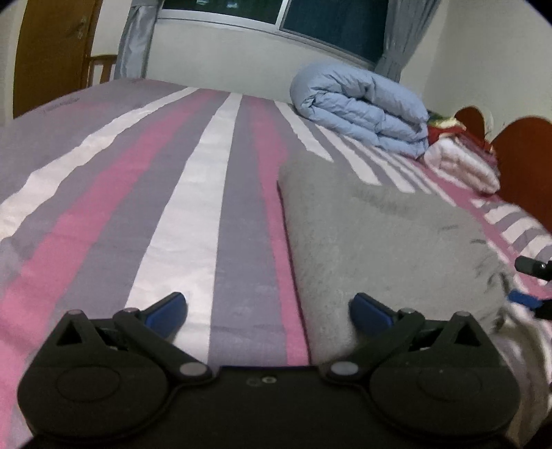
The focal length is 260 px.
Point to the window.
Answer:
[331,31]

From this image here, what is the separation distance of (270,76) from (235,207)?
157.6 cm

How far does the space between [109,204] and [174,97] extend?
0.655 m

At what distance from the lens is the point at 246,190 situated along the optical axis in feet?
0.945

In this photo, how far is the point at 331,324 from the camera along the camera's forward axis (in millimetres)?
140

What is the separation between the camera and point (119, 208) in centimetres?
20.2

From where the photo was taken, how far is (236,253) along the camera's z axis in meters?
0.199

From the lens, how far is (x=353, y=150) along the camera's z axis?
62.7 centimetres

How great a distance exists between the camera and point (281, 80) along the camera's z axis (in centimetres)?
148.5

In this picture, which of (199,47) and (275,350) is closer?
(275,350)

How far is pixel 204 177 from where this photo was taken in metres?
0.292

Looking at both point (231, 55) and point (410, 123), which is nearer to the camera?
point (410, 123)

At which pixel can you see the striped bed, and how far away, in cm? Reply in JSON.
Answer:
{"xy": [179, 214], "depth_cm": 22.1}

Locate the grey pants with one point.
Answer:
(386,241)

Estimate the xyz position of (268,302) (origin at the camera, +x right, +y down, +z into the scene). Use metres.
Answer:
(-0.001, 0.045, 0.168)

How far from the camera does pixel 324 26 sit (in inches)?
51.58

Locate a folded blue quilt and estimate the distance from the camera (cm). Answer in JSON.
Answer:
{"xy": [362, 107], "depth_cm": 79.6}

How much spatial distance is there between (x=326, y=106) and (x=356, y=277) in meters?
0.769

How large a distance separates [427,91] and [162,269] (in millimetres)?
2247

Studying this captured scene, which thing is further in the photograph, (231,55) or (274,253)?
(231,55)

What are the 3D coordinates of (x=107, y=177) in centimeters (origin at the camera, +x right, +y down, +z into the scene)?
(-18.1, -6.5, 24.2)
